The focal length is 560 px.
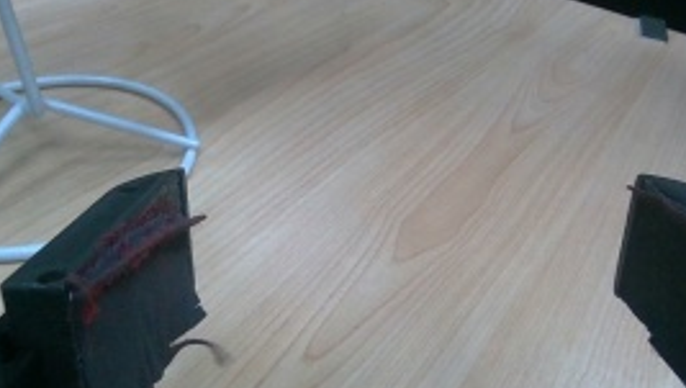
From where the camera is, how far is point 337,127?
0.302 meters

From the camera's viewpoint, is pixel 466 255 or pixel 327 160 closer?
pixel 466 255

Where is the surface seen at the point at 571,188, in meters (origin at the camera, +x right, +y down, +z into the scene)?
(0.114, -0.003, 0.276)

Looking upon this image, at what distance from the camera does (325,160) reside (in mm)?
277

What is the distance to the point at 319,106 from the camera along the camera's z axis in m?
0.316

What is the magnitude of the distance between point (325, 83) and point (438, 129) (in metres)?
0.076

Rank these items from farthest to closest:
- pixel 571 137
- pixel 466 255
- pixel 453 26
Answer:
pixel 453 26 > pixel 571 137 > pixel 466 255

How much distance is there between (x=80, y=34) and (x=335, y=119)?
0.599 ft

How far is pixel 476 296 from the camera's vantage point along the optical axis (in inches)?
8.60

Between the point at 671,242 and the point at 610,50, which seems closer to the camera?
the point at 671,242

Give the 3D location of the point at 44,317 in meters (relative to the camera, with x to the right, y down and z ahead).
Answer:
(-0.034, 0.014, 0.065)

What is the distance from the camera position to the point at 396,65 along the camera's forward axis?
362 mm

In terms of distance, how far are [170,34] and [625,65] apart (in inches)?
12.46

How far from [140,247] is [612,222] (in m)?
0.237

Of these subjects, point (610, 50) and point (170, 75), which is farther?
point (610, 50)

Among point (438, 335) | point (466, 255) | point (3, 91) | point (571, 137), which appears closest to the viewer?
point (438, 335)

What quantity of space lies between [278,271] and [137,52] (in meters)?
0.201

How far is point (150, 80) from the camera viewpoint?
0.322 meters

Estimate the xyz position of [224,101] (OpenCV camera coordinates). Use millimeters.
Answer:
(-66, -52, 312)

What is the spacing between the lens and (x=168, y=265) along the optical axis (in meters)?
0.089

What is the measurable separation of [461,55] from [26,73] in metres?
0.264

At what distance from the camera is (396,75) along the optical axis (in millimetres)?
352

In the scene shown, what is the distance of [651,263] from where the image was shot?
0.090m
